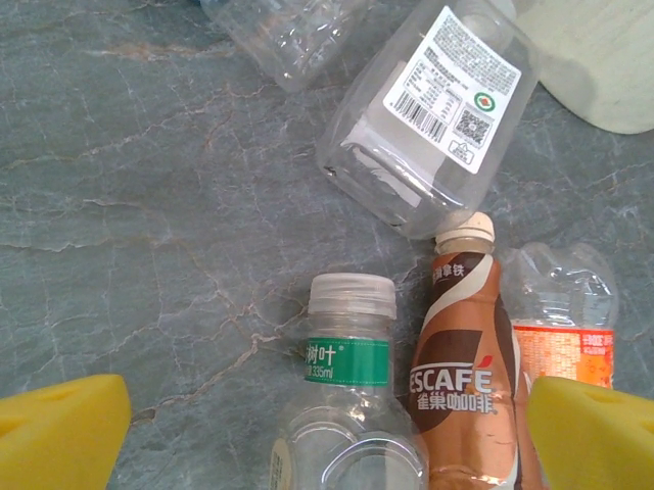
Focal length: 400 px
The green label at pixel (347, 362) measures 19 millimetres across.
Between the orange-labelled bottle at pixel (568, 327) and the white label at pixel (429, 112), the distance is 131 millimetres.
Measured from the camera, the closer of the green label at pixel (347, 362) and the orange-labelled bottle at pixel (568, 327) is the green label.
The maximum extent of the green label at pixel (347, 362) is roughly 36 millimetres.
